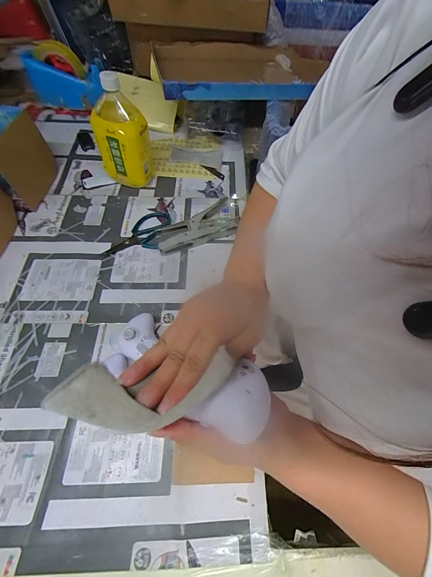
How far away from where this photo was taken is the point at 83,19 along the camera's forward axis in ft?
2.264

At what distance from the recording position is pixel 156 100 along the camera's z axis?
0.686m

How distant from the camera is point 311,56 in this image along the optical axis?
40.43 inches

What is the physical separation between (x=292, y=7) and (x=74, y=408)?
143.4 cm

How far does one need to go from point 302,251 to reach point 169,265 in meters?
0.359

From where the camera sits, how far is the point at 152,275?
19.39 inches

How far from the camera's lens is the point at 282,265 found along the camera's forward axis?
0.199 meters

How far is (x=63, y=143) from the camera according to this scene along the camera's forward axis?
67.9 cm

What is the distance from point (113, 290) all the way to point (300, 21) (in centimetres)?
126.6

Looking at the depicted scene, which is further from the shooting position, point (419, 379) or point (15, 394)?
point (15, 394)

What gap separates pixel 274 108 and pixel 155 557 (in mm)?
821

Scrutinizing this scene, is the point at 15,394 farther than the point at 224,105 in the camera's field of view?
No

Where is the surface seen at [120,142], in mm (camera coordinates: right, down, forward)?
(-184, -284, 504)

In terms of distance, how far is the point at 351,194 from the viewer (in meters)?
0.158

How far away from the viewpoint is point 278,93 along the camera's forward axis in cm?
59.8

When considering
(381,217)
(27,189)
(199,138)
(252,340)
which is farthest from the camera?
(199,138)

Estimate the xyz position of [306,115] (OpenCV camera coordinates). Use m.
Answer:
(0.090, -0.169, 0.242)

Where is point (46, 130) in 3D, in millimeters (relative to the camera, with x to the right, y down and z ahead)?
(-450, -421, 702)

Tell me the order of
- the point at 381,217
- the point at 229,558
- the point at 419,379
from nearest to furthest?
the point at 419,379 < the point at 381,217 < the point at 229,558

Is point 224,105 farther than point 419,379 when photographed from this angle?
Yes

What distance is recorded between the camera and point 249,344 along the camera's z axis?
183 millimetres

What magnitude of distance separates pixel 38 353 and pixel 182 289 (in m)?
0.257

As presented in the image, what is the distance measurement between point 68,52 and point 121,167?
0.401 m
